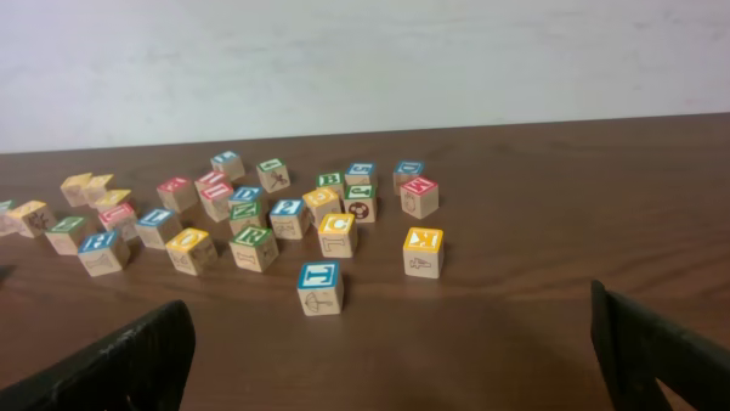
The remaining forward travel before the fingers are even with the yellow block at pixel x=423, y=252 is 8.1 inches.
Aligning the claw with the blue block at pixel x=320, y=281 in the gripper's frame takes 2.0 inches left and 4.7 inches down.
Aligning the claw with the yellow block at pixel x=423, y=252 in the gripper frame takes 1.2 inches right and 4.4 inches down.
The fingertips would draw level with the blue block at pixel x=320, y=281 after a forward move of 7.0 inches.
